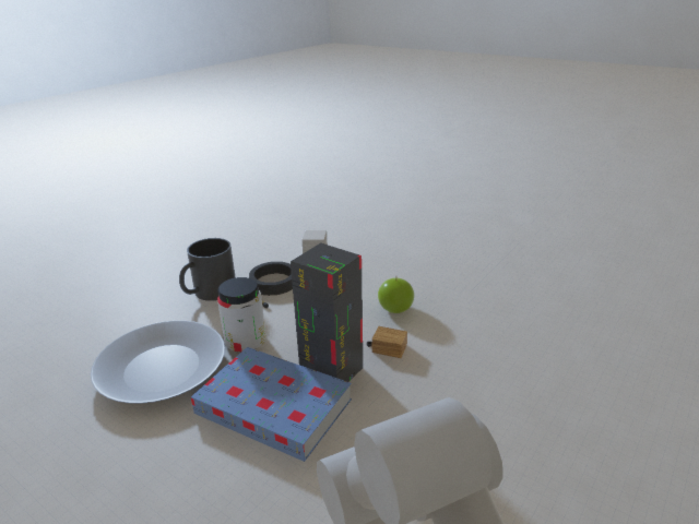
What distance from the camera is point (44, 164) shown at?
72.05 inches

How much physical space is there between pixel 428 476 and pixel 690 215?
1347mm

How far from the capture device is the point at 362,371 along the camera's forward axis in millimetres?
867

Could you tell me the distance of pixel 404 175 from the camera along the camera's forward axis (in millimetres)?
1657

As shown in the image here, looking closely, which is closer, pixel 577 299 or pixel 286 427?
pixel 286 427

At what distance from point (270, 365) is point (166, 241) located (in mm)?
589

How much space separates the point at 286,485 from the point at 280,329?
1.101ft

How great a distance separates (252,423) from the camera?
73.3 cm

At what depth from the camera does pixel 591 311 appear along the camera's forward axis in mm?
998

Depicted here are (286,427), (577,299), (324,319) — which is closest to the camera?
(286,427)

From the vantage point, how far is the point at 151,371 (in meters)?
0.872

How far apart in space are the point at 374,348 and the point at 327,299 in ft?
0.628

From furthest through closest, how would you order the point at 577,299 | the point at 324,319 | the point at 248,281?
the point at 577,299, the point at 248,281, the point at 324,319

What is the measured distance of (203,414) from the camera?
30.78 inches

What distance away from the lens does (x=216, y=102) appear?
2607 mm

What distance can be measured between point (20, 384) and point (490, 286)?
0.844 m

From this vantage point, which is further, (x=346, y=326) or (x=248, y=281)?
(x=248, y=281)

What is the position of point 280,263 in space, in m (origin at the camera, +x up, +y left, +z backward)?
(-0.003, 0.145, -1.136)

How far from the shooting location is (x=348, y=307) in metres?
0.784

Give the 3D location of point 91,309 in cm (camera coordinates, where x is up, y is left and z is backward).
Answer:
(-9.1, 49.5, -104.3)

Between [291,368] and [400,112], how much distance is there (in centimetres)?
173.6

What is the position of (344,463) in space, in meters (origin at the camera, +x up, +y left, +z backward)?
(-0.158, 0.004, -0.426)
